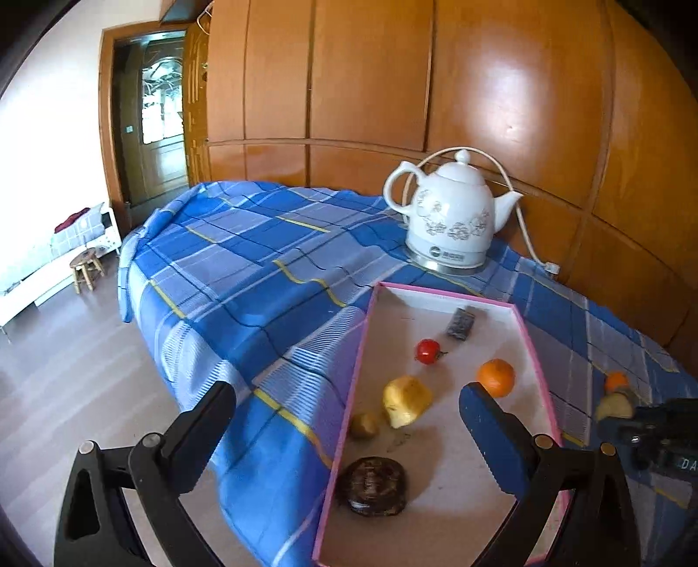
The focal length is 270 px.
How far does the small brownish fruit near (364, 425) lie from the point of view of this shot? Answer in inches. Estimated at 7.4 in.
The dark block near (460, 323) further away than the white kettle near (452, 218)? No.
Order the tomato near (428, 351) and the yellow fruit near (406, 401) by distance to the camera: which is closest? The yellow fruit is closest.
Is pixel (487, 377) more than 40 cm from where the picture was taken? No.
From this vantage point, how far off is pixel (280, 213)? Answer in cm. Looks like 61.1 cm.
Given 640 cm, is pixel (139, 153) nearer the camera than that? Yes.
